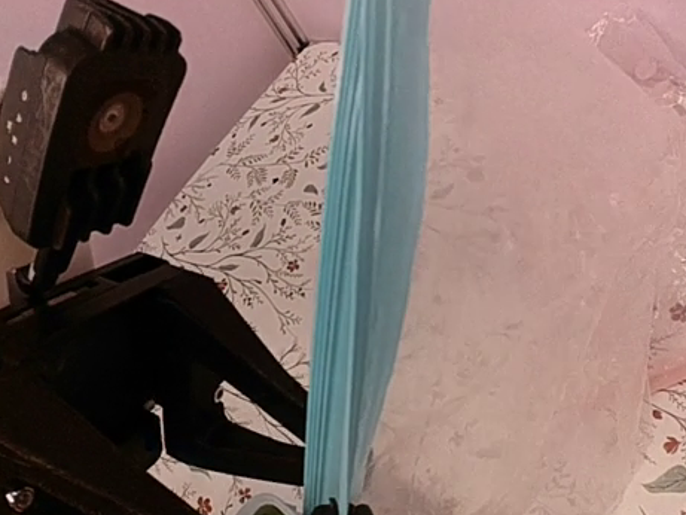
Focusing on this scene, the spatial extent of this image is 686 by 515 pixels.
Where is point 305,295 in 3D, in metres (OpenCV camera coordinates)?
(-0.036, 0.036, 0.485)

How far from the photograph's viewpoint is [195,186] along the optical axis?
67.1 centimetres

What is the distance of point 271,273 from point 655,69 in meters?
0.44

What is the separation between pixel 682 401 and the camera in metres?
0.29

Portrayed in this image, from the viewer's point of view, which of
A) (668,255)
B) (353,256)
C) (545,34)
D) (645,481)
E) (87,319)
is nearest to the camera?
(353,256)

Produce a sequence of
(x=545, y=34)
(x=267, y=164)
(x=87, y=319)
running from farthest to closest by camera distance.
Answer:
(x=267, y=164)
(x=545, y=34)
(x=87, y=319)

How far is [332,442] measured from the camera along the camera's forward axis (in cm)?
8.8

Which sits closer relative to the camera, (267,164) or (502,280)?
(502,280)

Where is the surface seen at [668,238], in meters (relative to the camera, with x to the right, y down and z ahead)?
(0.263, -0.016, 0.351)

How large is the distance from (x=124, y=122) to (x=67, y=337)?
0.06 meters

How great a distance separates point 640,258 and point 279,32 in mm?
658

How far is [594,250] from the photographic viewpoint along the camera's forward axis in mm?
367

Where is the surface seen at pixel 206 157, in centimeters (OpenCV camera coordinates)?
(-21.3, -15.7, 76.0)

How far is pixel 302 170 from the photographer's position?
0.59 m

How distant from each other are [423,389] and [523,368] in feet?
0.25

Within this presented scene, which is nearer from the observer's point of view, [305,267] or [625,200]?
[625,200]

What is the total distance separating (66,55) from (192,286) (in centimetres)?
8.4

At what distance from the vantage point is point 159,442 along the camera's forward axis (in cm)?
15.8

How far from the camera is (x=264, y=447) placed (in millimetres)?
148

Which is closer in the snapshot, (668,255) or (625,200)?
(668,255)

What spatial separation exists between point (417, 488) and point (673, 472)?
18.0cm

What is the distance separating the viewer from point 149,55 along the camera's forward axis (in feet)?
0.31

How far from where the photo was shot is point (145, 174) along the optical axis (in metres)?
0.12
